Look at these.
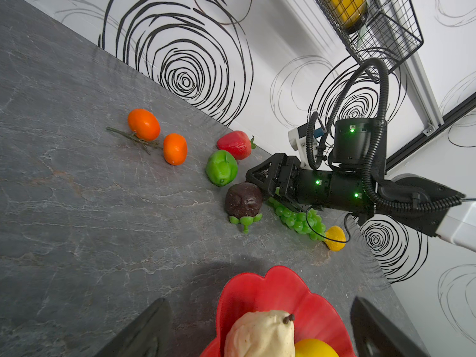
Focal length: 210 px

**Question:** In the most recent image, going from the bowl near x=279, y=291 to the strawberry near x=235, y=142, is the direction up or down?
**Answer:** up

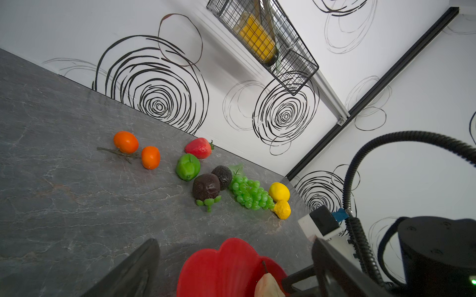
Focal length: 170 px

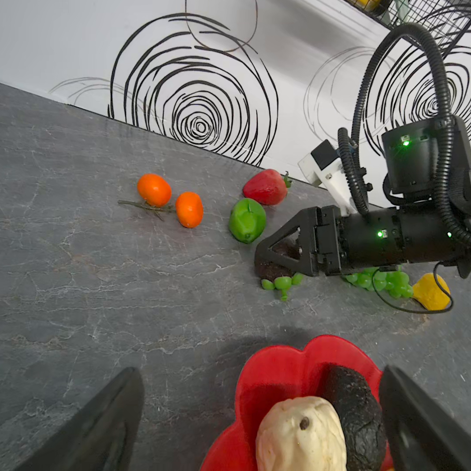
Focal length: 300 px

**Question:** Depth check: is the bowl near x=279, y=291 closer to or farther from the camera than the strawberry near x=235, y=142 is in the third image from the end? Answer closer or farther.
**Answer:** closer

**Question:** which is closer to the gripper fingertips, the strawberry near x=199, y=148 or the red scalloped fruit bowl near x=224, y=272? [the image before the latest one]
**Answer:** the red scalloped fruit bowl

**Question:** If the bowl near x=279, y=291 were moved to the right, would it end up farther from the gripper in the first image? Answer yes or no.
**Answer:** yes

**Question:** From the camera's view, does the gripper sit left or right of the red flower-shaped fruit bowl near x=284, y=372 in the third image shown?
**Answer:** left

